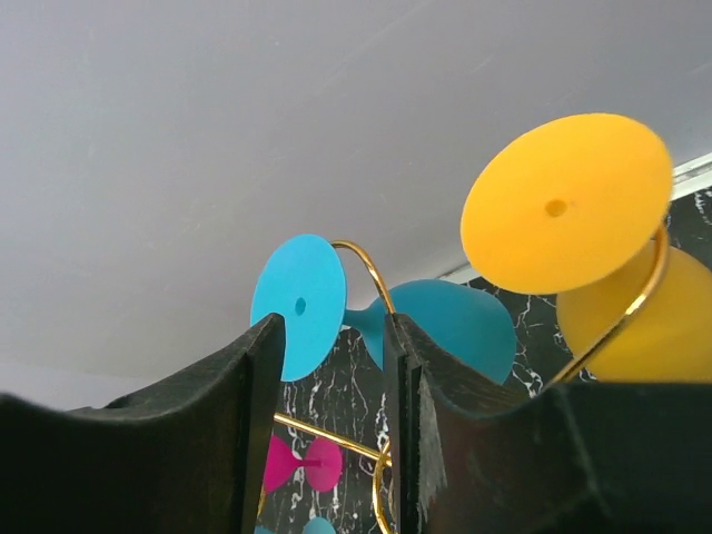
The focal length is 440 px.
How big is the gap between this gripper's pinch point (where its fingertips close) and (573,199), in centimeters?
9.7

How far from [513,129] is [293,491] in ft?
1.877

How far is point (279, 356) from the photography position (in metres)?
0.138

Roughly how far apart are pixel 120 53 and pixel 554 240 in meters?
0.314

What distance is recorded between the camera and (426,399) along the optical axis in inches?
3.06

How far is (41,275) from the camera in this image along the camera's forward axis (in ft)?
1.799

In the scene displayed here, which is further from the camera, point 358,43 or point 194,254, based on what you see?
point 194,254

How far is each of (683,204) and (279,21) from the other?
0.404 metres

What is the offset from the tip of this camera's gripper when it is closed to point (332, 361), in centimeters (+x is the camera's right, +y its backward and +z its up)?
(-3.0, -52.6, -12.2)

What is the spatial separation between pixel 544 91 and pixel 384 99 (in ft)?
0.434

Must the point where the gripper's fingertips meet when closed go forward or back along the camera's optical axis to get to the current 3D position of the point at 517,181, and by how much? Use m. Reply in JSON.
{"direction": "forward", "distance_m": 0.027}

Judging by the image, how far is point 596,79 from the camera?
0.350 m

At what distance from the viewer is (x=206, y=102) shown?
1.133ft

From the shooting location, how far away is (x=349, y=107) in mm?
359

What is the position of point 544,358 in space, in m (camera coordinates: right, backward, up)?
(0.200, -0.465, -0.093)

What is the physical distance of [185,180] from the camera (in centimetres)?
42.1

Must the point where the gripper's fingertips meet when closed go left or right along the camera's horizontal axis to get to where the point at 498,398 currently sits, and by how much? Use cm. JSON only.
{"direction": "right", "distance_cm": 3.2}

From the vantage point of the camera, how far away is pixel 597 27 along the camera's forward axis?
12.24 inches

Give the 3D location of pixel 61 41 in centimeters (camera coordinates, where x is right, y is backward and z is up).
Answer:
(-20.1, -29.5, 15.6)

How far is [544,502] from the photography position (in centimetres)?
4.1

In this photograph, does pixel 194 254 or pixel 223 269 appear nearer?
pixel 194 254

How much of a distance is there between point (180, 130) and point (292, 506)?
54.1 cm

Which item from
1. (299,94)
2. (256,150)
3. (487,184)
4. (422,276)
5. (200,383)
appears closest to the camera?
(200,383)

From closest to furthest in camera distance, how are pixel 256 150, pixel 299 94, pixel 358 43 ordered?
pixel 358 43
pixel 299 94
pixel 256 150

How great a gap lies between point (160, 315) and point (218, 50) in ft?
1.568

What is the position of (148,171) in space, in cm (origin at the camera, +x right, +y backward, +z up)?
(-19.5, -40.7, 9.3)

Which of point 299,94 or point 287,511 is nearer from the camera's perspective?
point 299,94
